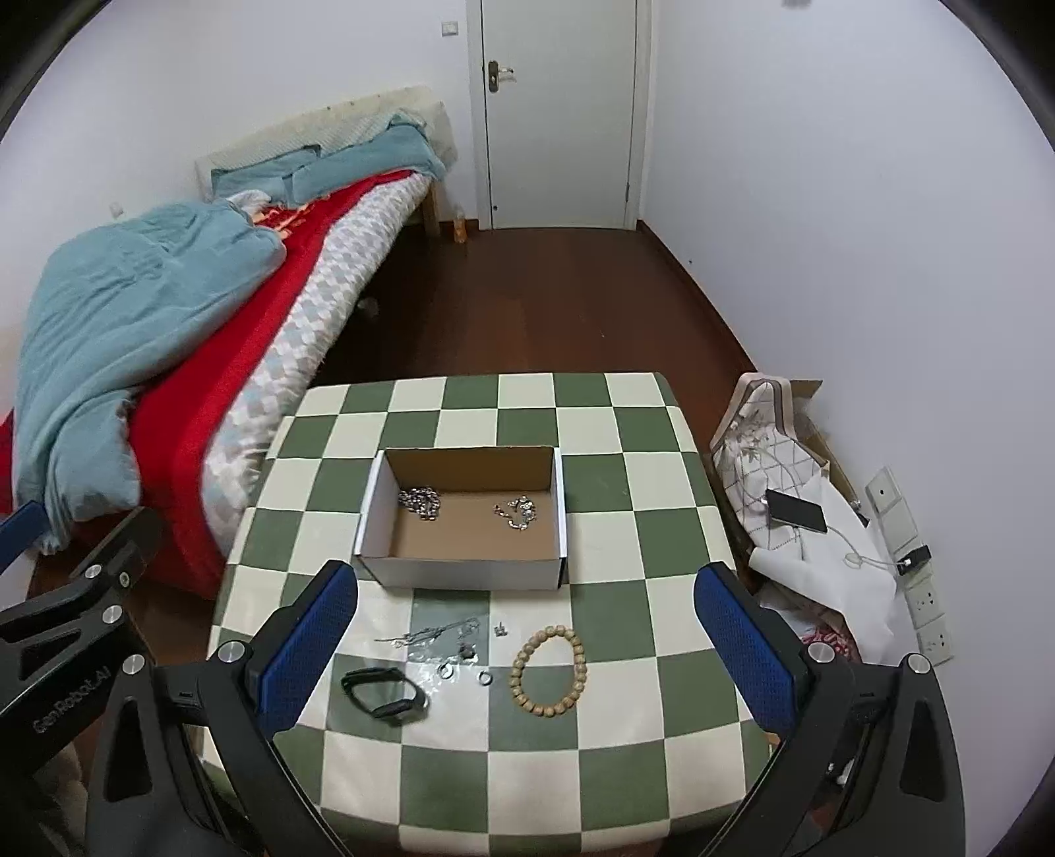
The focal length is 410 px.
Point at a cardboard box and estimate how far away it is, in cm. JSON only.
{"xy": [462, 521], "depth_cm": 40.3}
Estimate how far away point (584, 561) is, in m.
0.375
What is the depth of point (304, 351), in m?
0.634
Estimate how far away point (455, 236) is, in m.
1.945
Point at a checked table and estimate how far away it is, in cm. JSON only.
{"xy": [594, 785], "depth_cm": 23.8}
